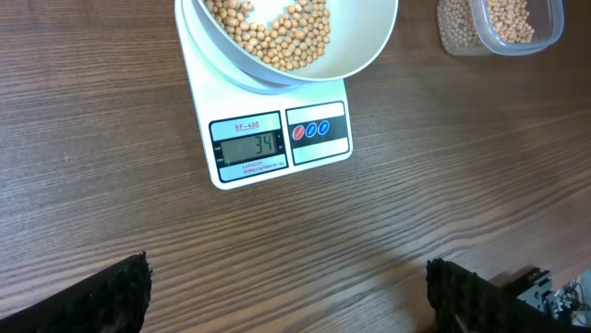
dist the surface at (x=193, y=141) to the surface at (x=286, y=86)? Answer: 9.8 cm.
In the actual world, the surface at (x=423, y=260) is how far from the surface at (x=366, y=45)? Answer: 27.8 cm.
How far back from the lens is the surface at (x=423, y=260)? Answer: 38.2 cm.
